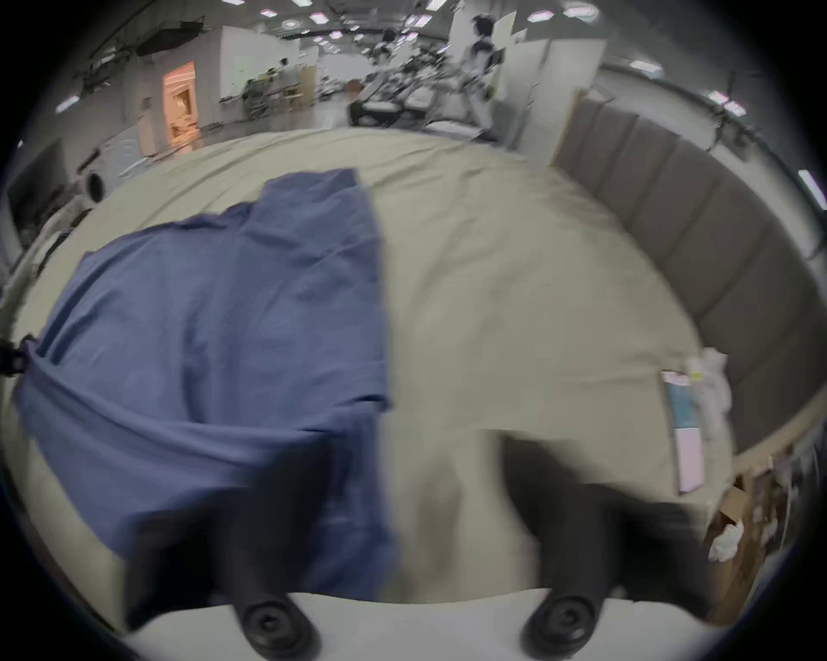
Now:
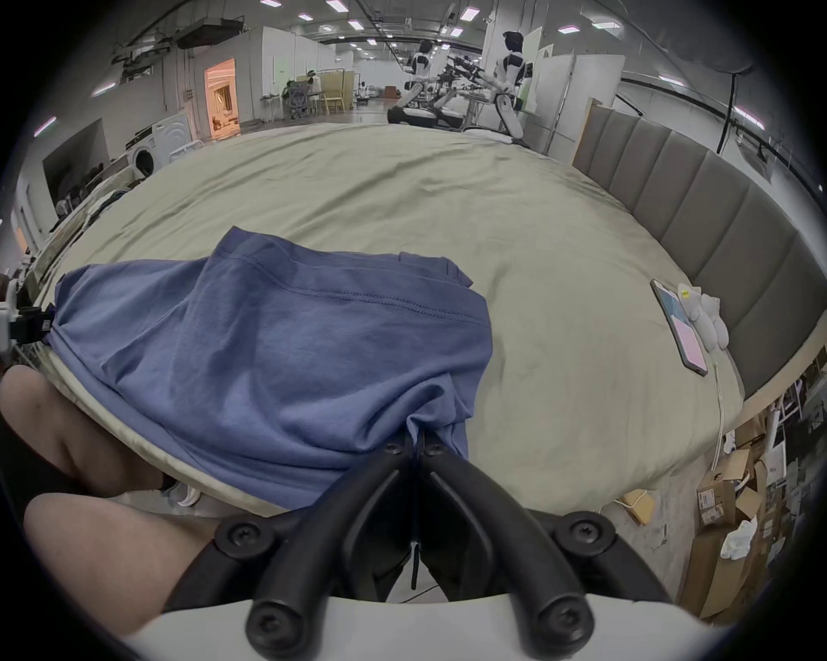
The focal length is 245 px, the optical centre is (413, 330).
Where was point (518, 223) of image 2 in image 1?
[497, 353]
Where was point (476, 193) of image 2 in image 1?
[429, 280]
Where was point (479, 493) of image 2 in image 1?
on the gripper
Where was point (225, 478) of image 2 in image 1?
out of view
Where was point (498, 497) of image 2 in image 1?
on the gripper
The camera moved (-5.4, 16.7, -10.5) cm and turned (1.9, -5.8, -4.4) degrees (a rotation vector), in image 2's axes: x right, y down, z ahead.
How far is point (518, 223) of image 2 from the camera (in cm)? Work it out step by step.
Same point in image 1: (497, 353)
Lens distortion: too large to triangulate
Depth by eye: about 27.8 cm
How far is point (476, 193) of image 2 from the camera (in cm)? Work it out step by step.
Same point in image 1: (429, 280)
Lens distortion: too large to triangulate
Depth by eye: about 31.8 cm
